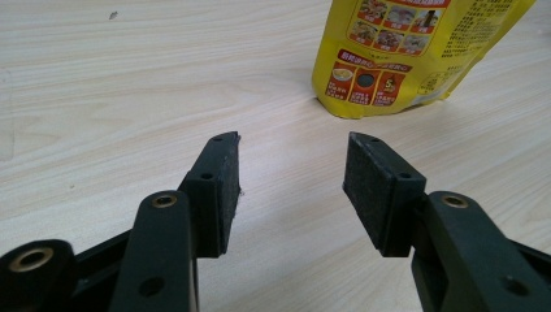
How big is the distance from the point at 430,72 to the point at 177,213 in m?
0.196

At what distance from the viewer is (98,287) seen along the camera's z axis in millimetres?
60

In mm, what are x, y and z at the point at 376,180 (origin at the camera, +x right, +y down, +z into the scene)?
(32, 8, 86)

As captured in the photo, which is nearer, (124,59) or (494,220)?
(494,220)

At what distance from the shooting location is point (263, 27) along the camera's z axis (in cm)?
28.4

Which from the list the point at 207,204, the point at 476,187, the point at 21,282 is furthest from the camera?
the point at 476,187

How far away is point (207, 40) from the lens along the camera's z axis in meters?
0.255

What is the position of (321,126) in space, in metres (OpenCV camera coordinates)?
(0.035, -0.021, 0.209)

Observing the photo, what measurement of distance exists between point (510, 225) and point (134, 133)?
9.80 inches

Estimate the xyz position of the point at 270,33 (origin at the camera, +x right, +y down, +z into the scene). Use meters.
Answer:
(-0.003, -0.122, 0.281)

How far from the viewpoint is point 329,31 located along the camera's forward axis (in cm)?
18.4

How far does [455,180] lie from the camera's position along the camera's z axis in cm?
19.7

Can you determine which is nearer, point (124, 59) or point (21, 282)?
point (21, 282)

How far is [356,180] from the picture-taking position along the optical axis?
103 millimetres

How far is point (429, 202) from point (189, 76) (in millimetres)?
198

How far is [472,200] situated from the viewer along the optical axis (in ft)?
0.236

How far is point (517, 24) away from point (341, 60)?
0.398 m

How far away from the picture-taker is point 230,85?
0.222 m

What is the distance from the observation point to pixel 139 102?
197 mm

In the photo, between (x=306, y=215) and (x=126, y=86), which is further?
(x=126, y=86)

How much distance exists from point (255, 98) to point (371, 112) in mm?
90

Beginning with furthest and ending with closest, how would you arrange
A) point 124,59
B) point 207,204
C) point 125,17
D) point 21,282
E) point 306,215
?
point 125,17, point 124,59, point 306,215, point 207,204, point 21,282

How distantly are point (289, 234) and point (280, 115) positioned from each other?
0.303 feet
